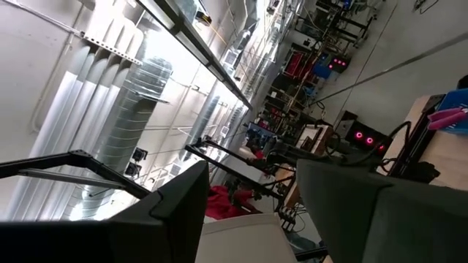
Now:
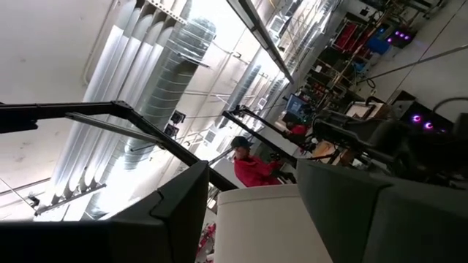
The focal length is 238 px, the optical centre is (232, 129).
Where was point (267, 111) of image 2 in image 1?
[230, 139]
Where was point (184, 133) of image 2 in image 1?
[147, 170]
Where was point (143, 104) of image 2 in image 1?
[101, 146]
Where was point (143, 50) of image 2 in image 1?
[99, 92]
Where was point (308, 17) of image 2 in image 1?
[258, 49]
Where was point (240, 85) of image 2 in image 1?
[201, 116]
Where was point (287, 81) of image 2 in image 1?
[246, 108]
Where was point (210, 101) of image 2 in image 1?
[173, 135]
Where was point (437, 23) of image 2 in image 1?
[364, 51]
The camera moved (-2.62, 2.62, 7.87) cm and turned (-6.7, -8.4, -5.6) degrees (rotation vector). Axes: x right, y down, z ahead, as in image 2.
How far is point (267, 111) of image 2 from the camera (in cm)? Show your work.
In image 1: (230, 139)
Lens distortion: small
Without the rotation = (230, 139) rotated by (6.7, 8.4, 5.6) degrees = (266, 113)
Parallax in y = 113 − 111 = 2 px, too small to triangulate
Estimated depth ≈ 558.1 cm
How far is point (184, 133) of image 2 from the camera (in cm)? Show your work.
In image 1: (147, 170)
Lens distortion: small
Without the rotation = (147, 170) rotated by (6.7, 8.4, 5.6) degrees = (183, 134)
Parallax in x = 183 − 184 = -1 px, too small to triangulate
Estimated depth ≈ 459.9 cm
